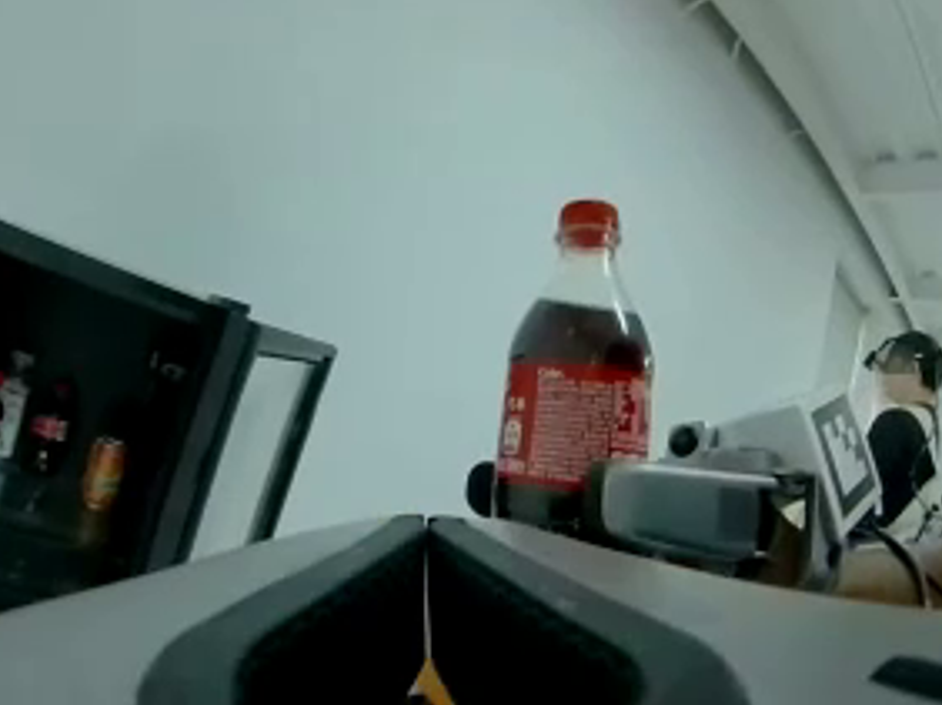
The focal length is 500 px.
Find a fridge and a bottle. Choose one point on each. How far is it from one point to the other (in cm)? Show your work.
Fridge: at (21, 466), depth ≈ 67.6 cm
Bottle: at (576, 382), depth ≈ 17.7 cm
Gap in the image plane ≈ 74.2 cm
Depth gap = 67.6 − 17.7 = 49.9 cm
Straight-line distance = √(gap in the image plane² + depth gap²) = √(74.2² + 49.9²) = 89.4 cm
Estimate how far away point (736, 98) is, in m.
1.855
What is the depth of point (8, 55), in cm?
72.5
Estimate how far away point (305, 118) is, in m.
1.029
